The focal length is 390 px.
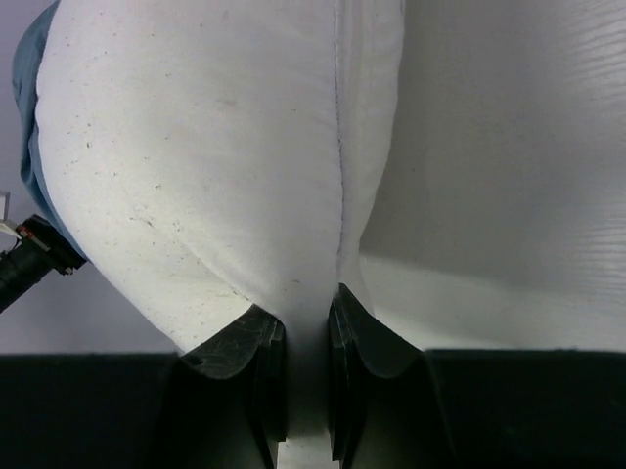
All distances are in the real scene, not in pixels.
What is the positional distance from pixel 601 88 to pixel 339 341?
0.17m

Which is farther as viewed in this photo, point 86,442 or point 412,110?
point 412,110

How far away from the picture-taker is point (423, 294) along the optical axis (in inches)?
11.09

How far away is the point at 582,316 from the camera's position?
208 millimetres

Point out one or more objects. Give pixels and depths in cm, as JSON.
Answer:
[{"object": "plump white pillow", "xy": [216, 147], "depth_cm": 12.2}]

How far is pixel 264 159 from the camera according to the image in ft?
0.38

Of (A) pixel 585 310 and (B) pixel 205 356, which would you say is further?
(A) pixel 585 310

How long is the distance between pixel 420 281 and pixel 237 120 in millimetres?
203

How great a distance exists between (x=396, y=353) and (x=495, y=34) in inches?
7.54

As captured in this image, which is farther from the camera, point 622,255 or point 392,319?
point 392,319

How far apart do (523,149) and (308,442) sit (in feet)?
0.60

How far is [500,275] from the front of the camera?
0.24m

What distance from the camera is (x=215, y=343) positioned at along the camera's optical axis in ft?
0.27

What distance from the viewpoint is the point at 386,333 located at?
8.8 cm

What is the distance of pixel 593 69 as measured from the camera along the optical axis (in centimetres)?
17.1

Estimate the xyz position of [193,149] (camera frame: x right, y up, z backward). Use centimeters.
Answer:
(-3.9, 2.7, -12.6)

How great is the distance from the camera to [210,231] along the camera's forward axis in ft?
0.40

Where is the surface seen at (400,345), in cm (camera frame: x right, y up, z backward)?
(1.9, -2.3, -8.0)
